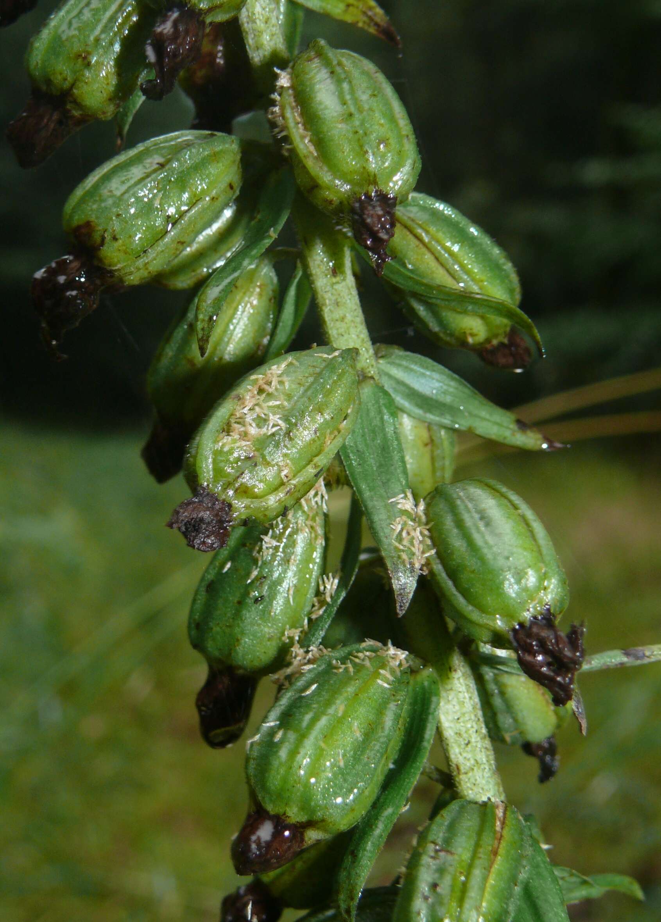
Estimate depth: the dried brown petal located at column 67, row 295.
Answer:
From the viewpoint of this photo, the dried brown petal located at column 67, row 295 is 8.1 centimetres away.
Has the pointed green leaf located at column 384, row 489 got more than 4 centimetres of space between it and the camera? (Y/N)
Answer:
Y
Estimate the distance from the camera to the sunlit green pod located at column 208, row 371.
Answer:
The sunlit green pod located at column 208, row 371 sits 8.5 centimetres from the camera.
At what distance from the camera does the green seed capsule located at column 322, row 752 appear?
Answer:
The camera is separated from the green seed capsule located at column 322, row 752 by 7.3 centimetres.
